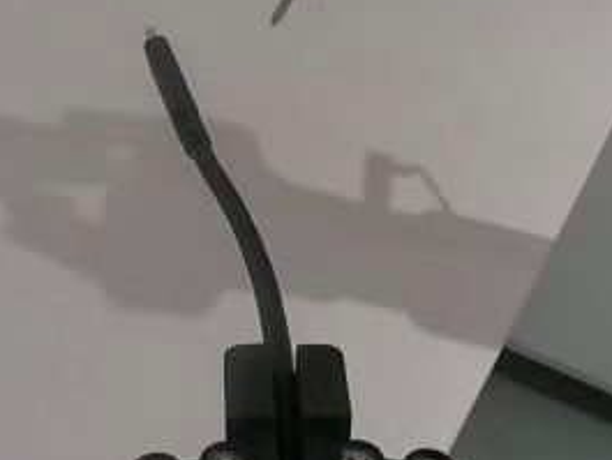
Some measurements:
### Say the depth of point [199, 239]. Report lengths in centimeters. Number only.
32.9

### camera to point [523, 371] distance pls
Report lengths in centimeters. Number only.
138.6

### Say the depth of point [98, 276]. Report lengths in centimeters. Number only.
30.4

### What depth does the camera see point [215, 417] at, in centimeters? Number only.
28.1

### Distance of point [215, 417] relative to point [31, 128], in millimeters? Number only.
135

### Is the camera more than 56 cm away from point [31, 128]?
Nope

